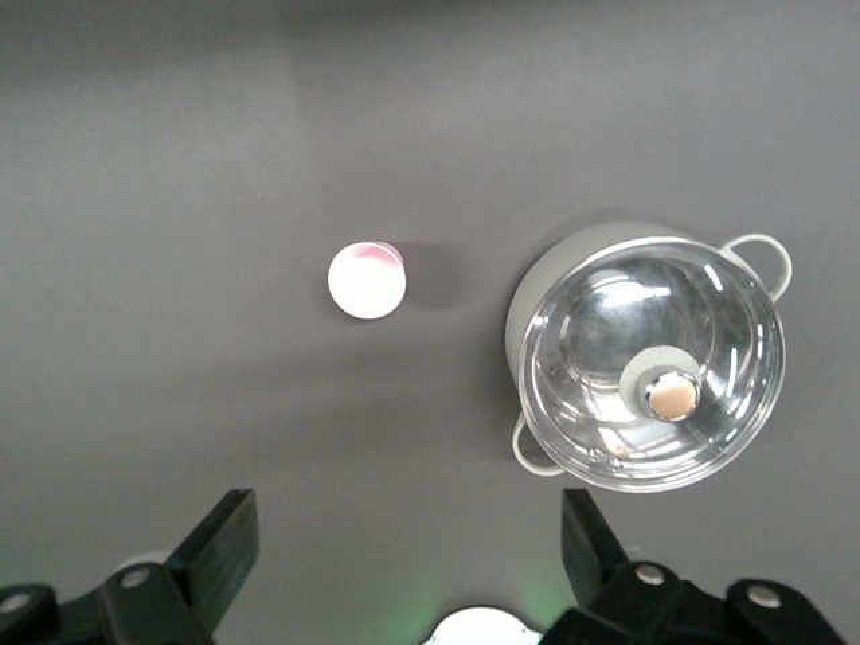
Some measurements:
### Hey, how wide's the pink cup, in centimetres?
Looks like 7.9 cm.

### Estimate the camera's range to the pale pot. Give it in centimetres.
About 46.9 cm from the camera.

